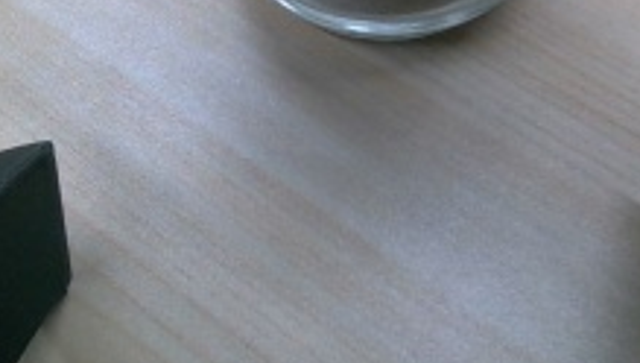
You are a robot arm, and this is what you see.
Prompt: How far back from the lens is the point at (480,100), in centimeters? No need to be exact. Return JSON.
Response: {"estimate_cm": 8}

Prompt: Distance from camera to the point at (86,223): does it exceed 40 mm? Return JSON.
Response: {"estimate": true}

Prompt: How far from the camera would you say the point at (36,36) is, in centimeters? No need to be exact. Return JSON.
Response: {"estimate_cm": 8}

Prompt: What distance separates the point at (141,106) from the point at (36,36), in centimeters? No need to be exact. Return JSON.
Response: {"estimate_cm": 2}

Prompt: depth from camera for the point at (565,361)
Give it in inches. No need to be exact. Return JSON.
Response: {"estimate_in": 3}

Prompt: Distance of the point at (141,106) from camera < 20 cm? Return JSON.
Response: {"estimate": true}

